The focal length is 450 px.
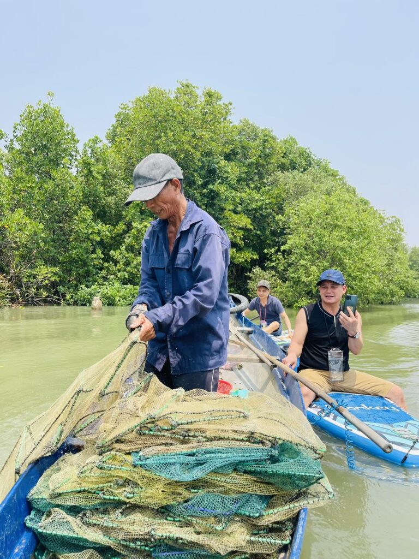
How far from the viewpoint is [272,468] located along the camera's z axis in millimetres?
2287

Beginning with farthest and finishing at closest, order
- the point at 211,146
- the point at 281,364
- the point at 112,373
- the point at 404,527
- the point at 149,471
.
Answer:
the point at 211,146, the point at 281,364, the point at 404,527, the point at 112,373, the point at 149,471

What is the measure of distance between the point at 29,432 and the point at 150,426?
1152mm

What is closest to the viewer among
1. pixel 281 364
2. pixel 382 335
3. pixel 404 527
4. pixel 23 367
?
pixel 404 527

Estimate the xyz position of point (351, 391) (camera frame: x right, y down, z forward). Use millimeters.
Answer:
(1747, 1372, 5523)

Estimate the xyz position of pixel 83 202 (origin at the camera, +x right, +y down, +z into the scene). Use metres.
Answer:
(-7.11, -4.35, 25.30)

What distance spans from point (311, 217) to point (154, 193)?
70.6 feet

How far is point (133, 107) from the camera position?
96.3 feet

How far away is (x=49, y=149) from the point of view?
23.2 meters

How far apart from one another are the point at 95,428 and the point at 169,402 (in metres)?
0.75

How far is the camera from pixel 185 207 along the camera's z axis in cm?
306

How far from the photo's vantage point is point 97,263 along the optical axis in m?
25.5

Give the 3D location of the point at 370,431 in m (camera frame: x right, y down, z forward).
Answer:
(1.29, 1.22, 3.61)

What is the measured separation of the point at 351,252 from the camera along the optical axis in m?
22.1

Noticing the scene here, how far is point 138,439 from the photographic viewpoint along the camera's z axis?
2.48 m

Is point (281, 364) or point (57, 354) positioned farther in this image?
point (57, 354)

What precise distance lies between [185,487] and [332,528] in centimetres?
231

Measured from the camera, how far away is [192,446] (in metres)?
2.37

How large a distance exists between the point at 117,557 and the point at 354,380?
3.96 meters

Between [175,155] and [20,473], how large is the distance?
25.6 meters

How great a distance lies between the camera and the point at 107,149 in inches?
1040

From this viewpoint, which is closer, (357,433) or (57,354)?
(357,433)

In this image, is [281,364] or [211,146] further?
[211,146]
